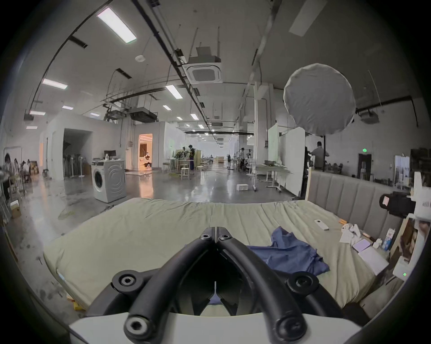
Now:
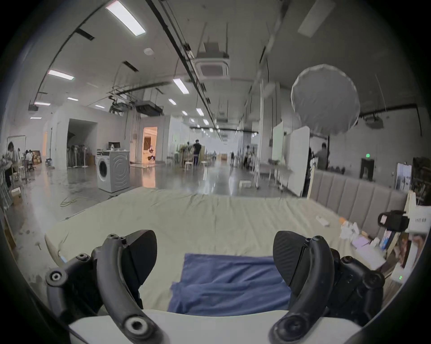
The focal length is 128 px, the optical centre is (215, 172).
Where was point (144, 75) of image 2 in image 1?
[137, 82]
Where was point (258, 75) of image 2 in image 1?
[251, 77]
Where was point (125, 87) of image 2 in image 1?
[119, 94]
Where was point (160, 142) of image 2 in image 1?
[156, 149]
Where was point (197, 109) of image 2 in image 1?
[192, 114]
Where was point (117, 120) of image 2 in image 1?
[112, 128]
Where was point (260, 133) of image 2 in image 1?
[255, 135]
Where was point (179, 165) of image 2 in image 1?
[175, 171]
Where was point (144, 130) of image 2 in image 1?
[139, 136]
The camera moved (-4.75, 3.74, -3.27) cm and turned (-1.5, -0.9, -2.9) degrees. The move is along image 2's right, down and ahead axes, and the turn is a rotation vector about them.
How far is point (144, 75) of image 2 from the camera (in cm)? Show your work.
In image 1: (137, 82)
Lens distortion: too large to triangulate
Estimated depth ≈ 498.3 cm
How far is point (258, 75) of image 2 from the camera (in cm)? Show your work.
In image 1: (251, 77)
Lens distortion: too large to triangulate
Estimated depth ≈ 415.5 cm
